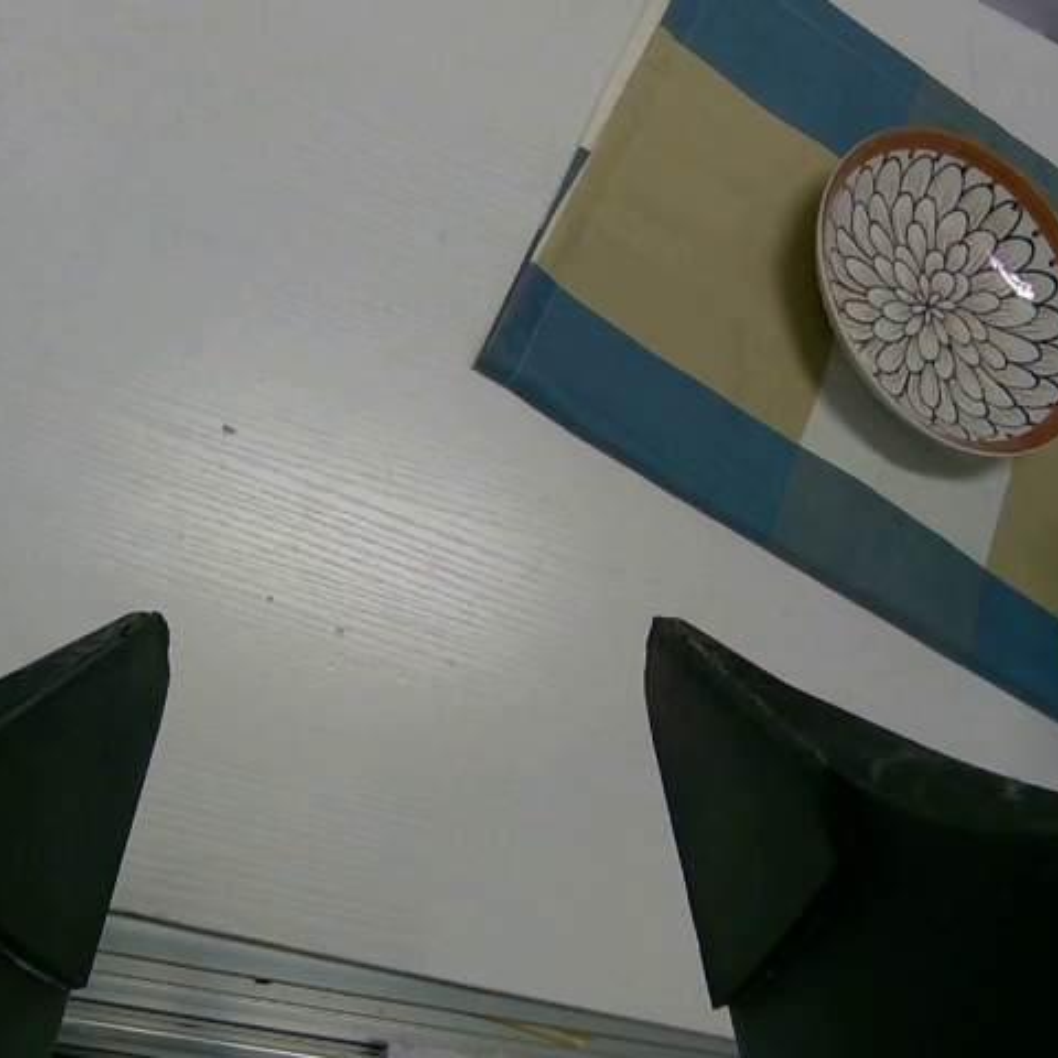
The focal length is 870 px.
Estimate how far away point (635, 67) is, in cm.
50.5
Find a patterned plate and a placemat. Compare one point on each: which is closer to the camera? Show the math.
Patterned plate: pixel (957, 287), depth ≈ 53.3 cm
Placemat: pixel (662, 325), depth ≈ 47.0 cm
Comparison: 47.0 < 53.3
Closer to the camera: placemat
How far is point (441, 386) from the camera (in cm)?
43.0
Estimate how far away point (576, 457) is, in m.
0.442
